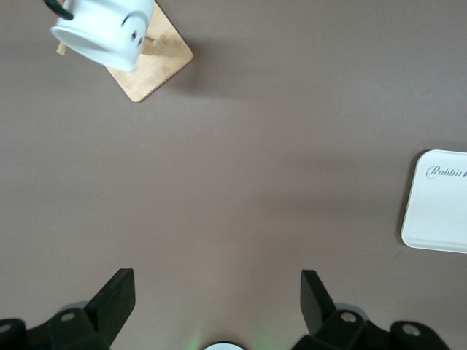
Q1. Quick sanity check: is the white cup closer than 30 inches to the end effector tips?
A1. yes

